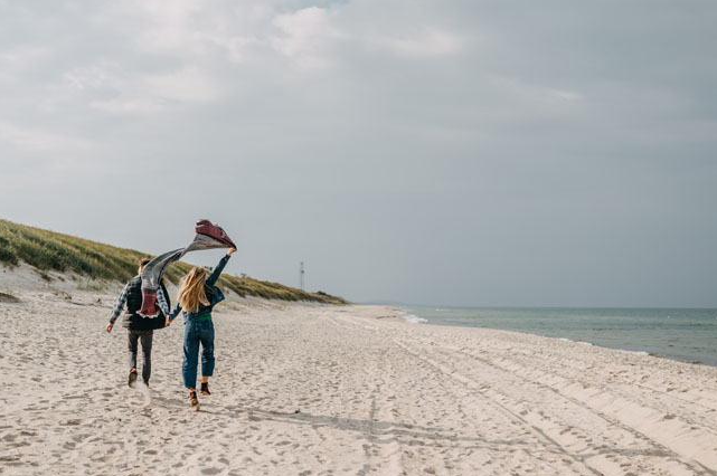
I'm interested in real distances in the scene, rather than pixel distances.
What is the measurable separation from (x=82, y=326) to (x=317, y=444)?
11.1 m

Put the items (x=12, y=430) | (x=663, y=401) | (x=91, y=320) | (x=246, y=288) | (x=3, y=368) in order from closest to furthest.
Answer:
(x=12, y=430) < (x=3, y=368) < (x=663, y=401) < (x=91, y=320) < (x=246, y=288)

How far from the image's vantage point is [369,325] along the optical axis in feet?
116

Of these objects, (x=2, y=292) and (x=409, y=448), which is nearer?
(x=409, y=448)

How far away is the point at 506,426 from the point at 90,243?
42464 millimetres

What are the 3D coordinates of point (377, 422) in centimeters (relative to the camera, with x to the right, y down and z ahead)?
(30, 304, 815)

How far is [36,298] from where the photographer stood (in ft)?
60.6

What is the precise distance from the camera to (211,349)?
8.36 metres

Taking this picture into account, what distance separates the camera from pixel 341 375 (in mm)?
12705

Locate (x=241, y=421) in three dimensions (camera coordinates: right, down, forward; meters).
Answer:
(-1.85, 2.88, 7.67)

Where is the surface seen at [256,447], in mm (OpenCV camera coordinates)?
(-1348, 2761, 6471)

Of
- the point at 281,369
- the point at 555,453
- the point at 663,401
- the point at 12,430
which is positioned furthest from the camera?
the point at 281,369

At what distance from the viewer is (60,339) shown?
40.4 ft

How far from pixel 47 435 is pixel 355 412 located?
4743mm

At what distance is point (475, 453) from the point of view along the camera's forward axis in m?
6.89

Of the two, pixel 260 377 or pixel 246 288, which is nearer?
pixel 260 377

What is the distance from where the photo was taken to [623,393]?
37.2ft

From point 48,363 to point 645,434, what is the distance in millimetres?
11111

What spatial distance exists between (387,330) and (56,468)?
87.1ft

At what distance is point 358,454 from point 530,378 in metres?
8.33

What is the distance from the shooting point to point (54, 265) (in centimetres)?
2641

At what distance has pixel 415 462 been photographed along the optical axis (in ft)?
21.0

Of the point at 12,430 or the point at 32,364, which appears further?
the point at 32,364
